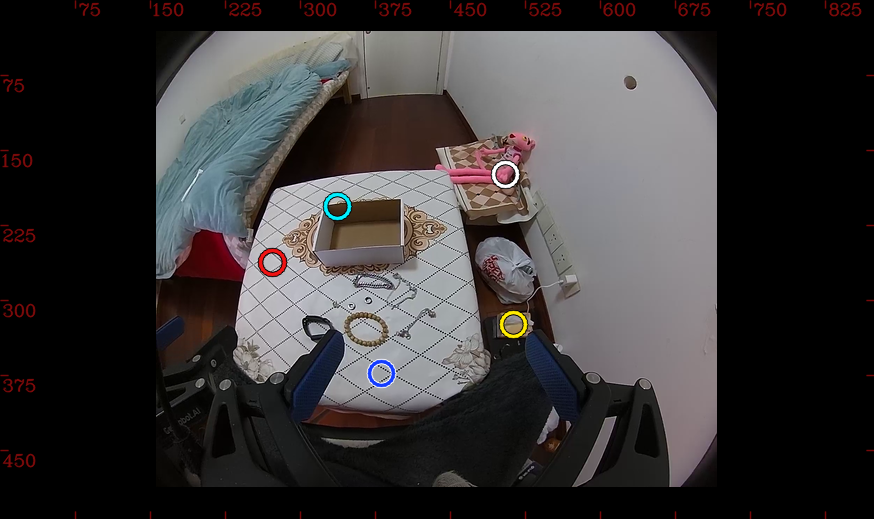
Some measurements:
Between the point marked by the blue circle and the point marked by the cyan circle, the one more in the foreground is the point marked by the blue circle.
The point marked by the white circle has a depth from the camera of 31.0 in.
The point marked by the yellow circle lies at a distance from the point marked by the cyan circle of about 28.1 in.
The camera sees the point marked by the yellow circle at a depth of 30.6 in.
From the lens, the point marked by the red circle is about 16.9 in away.
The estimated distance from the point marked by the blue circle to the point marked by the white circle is 32.1 in.
